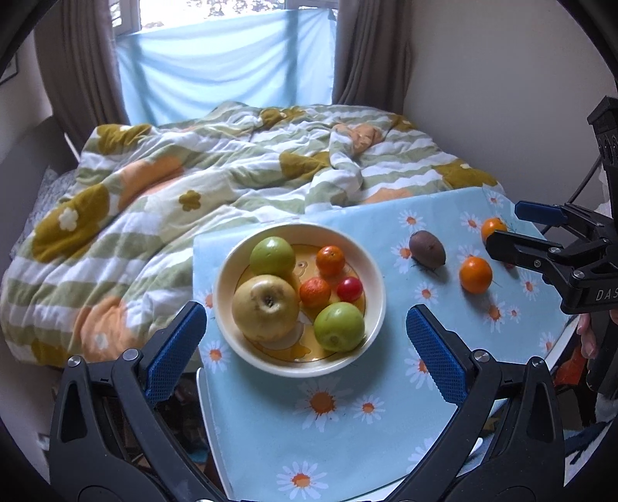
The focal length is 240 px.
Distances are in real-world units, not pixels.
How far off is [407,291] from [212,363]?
0.872 ft

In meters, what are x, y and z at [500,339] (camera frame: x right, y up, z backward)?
(0.287, -0.154, -0.242)

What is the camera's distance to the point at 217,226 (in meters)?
0.58

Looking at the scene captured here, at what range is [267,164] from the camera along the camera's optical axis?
71.5 cm

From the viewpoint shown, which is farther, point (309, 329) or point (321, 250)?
point (321, 250)

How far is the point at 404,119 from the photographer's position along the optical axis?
1112 millimetres

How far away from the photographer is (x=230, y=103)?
3.558 feet

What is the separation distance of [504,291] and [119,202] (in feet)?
3.22

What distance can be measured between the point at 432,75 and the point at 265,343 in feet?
4.67

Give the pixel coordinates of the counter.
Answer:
[348, 444]

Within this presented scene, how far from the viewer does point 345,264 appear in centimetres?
31.7

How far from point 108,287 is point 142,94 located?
3.923 feet

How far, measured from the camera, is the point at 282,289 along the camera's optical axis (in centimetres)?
23.0

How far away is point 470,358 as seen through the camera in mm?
62

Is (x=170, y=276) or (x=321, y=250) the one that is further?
(x=170, y=276)

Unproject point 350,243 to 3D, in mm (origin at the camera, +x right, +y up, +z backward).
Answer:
(56, -10, -310)

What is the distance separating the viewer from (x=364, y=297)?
0.28 metres

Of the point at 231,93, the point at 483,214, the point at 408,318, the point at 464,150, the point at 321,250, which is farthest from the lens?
the point at 231,93
